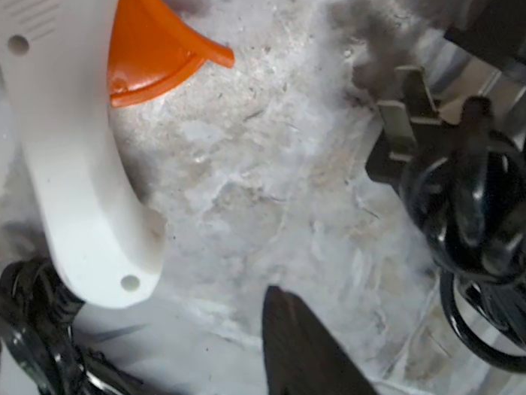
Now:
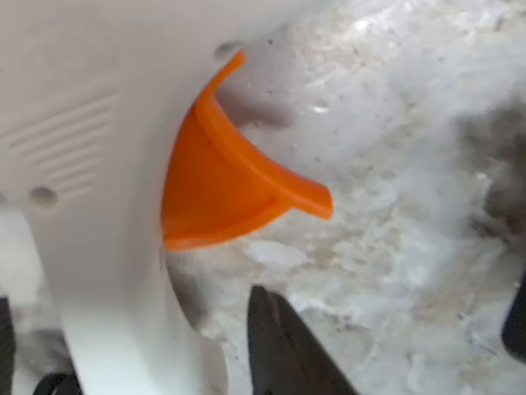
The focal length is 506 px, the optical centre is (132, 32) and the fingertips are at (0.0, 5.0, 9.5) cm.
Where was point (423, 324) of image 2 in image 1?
[318, 191]
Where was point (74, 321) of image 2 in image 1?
[40, 152]
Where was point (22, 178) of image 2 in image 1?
[2, 28]
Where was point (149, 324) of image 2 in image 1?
[103, 163]
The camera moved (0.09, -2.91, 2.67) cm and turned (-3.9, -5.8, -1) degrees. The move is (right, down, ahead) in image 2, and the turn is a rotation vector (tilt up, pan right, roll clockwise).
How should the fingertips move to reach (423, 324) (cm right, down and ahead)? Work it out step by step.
Match in image 1: (318, 191)
Lens distortion: small
Without the rotation = (318, 191) rotated by (3.9, 5.8, 1) degrees = (372, 164)
Parallax in y = 164 - 324 = -160 px
Pixels from centre = 164 - 32 = 132 px
Depth = (focal length * move down - pixels from centre * move ahead) / parallax = (506 * (-2.91) - 132 * 2.67) / (-160) = (-1472.46 - 352.44) / (-160) = -1824.9 / (-160) = 11.4 cm
Right of the camera ~ 6.6 cm
Down from the camera ~ 6.1 cm
From the fingertips = (right, down, depth) - fingertips = (6.6, 6.1, 11.4) - (0.0, 5.0, 9.5) = (6.6, 1.1, 1.9) cm
Between the fingers? no
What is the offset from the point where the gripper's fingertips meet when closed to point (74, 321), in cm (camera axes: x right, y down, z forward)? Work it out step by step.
Match in image 1: (40, 152)
Lens distortion: small
Without the rotation = (40, 152) rotated by (3.9, 5.8, 1) degrees = (91, 114)
Parallax in y = 114 - 321 = -207 px
Pixels from centre = 114 - 32 = 82 px
Depth = (focal length * move down - pixels from centre * move ahead) / parallax = (506 * (-2.91) - 82 * 2.67) / (-207) = (-1472.46 - 218.94) / (-207) = -1691.4 / (-207) = 8.2 cm
Right of the camera ~ -0.9 cm
Down from the camera ~ 4.3 cm
From the fingertips = (right, down, depth) - fingertips = (-0.9, 4.3, 8.2) - (0.0, 5.0, 9.5) = (-0.9, -0.7, -1.3) cm
Between the fingers? maybe
